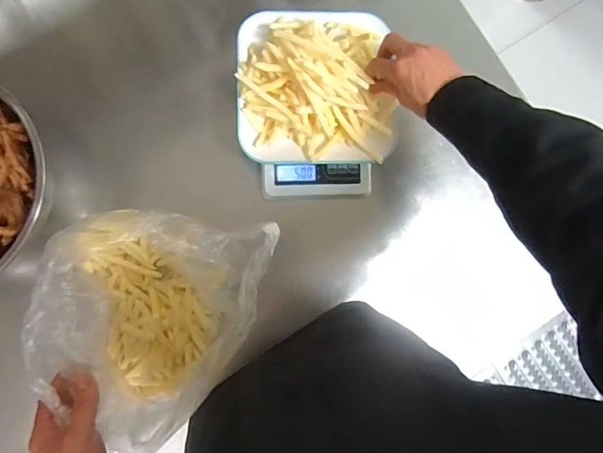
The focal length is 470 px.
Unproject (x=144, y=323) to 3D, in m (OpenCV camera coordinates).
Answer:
(-0.194, 0.118, 0.591)

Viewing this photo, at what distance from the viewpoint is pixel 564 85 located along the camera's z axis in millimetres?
1663

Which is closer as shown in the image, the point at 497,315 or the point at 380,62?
the point at 380,62

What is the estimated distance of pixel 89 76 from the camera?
644 mm

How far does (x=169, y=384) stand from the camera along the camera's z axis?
0.61 m

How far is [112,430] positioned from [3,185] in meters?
0.30

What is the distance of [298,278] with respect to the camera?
765mm

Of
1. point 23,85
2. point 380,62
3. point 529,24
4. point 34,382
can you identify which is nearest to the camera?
point 34,382

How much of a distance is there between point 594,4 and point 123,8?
157.8 cm

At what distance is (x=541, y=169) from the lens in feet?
1.37

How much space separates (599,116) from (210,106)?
1.56 metres

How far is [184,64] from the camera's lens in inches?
26.02

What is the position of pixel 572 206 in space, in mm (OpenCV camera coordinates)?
(226, -18, 387)

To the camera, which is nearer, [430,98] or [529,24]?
[430,98]

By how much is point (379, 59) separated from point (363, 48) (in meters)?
0.05

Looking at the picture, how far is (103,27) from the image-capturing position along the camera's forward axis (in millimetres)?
631

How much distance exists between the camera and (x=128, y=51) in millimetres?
632

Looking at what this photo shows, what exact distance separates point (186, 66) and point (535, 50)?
1.46 metres

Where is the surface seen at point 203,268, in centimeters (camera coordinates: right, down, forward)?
(-12.3, 5.2, 59.6)

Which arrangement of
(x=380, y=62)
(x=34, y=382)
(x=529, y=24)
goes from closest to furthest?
(x=34, y=382) → (x=380, y=62) → (x=529, y=24)

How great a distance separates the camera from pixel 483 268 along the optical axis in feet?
4.71

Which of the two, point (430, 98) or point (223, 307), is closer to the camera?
point (430, 98)

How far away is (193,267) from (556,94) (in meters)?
1.62
